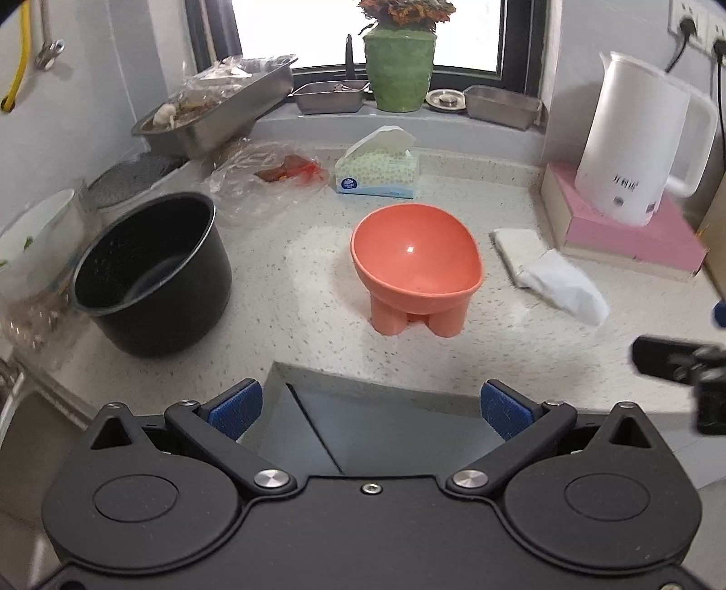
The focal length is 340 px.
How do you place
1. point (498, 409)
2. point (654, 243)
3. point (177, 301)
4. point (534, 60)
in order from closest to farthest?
point (498, 409) → point (177, 301) → point (654, 243) → point (534, 60)

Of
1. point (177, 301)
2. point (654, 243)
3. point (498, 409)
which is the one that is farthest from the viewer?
point (654, 243)

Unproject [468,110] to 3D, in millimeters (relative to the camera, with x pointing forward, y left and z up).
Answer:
(504, -167, 324)

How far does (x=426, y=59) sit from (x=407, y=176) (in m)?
0.216

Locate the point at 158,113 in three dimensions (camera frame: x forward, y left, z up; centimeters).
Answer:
(45.7, 38.5, 33.5)

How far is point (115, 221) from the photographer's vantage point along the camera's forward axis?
35.8 centimetres

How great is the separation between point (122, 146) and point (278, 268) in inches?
22.85

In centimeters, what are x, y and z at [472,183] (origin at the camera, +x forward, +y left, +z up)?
(55.7, -17.8, 20.3)

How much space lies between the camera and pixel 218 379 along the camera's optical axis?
1.066 ft

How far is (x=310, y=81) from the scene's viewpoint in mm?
655

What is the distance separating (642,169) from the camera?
1.029 feet

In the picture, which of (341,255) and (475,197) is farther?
(475,197)

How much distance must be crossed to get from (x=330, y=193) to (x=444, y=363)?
0.356 metres

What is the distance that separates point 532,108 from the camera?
450 mm

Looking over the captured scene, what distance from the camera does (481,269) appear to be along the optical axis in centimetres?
31.3

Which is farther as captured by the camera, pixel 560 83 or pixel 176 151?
pixel 176 151

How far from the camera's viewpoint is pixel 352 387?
1.099 ft

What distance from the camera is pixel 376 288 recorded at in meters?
0.295

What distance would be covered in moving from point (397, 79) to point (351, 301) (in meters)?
0.385

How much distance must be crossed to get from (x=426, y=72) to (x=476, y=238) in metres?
0.304

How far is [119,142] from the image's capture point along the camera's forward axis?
1.858 feet

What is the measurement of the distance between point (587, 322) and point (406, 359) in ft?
0.733

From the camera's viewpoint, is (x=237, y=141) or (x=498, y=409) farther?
(x=237, y=141)
